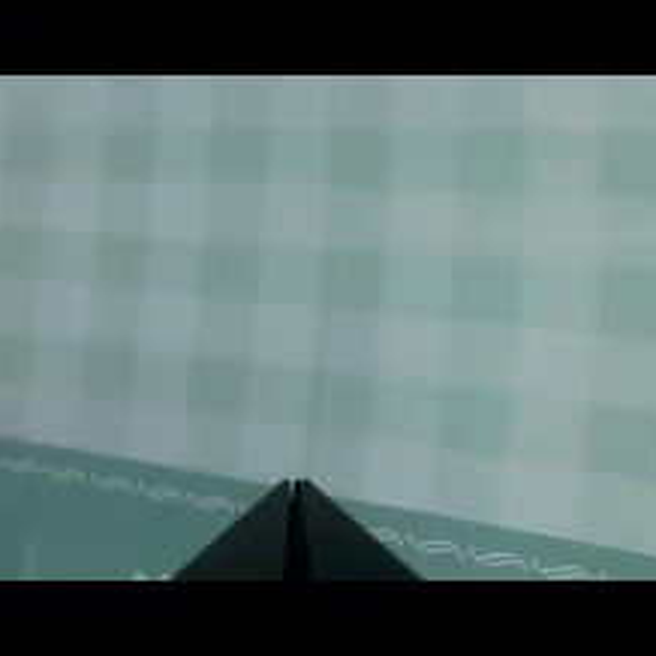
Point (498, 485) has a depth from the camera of 413 mm.
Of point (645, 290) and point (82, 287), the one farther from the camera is point (82, 287).
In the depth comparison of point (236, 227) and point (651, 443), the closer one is point (651, 443).
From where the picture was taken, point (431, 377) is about 428 mm away.
